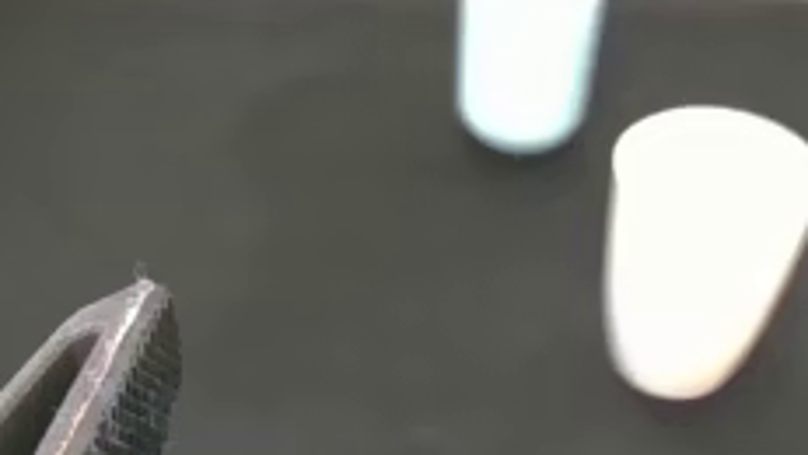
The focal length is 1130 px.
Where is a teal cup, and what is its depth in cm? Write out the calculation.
Pixel: (533, 33)
Edges: (461, 31), (597, 39)
Size in pixels = sqrt((597 - 461)**2 + (39 - 31)**2) = 136 px
True size ~ 6.7 cm
Depth = focal length * true size / size in pixels = 1130 * 6.7 / 136 = 55.7 cm
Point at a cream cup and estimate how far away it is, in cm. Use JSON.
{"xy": [711, 253], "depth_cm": 41.1}
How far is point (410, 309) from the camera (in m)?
0.514
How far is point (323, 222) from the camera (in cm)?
55.3
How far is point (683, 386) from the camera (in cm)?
46.9
